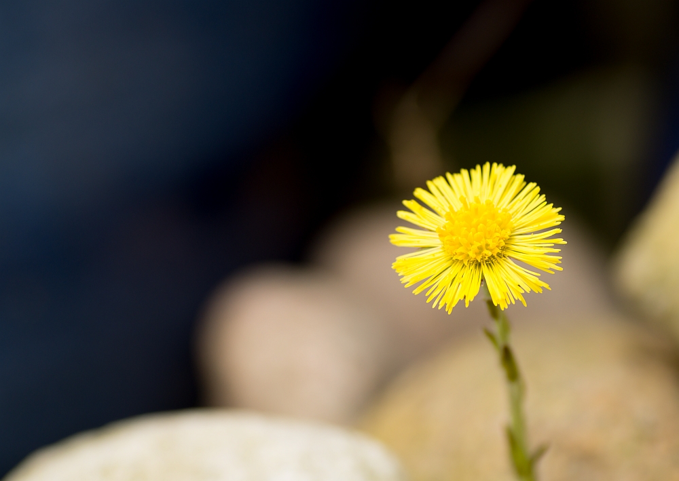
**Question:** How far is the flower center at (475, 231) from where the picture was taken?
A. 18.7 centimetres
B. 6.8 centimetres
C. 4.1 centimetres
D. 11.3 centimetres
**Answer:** D

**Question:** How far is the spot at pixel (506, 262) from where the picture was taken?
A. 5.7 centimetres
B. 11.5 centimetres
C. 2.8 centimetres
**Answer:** B

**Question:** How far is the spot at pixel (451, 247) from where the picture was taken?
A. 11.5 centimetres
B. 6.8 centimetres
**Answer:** A

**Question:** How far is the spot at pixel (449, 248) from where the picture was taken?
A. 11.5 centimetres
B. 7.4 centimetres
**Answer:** A

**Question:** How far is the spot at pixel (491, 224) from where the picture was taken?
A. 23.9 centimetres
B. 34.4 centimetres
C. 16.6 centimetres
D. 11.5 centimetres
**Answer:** D

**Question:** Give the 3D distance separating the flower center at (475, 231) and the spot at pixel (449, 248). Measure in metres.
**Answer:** 0.005 metres

